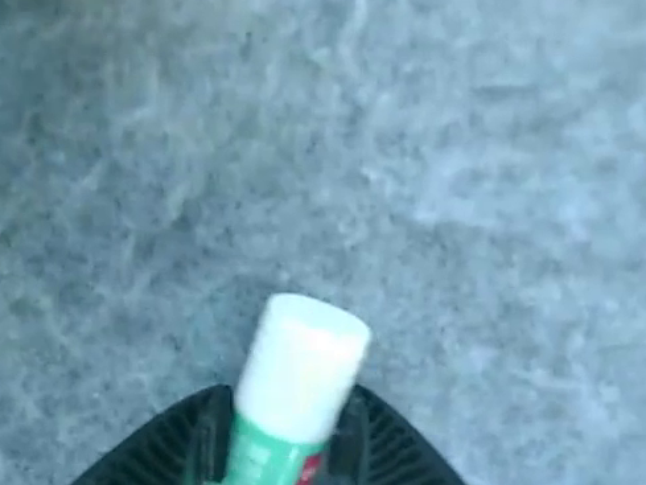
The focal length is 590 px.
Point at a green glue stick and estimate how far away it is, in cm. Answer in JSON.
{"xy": [284, 419], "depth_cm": 10.7}
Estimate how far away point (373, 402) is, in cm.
11.6
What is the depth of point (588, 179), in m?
0.104
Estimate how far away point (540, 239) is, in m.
0.108
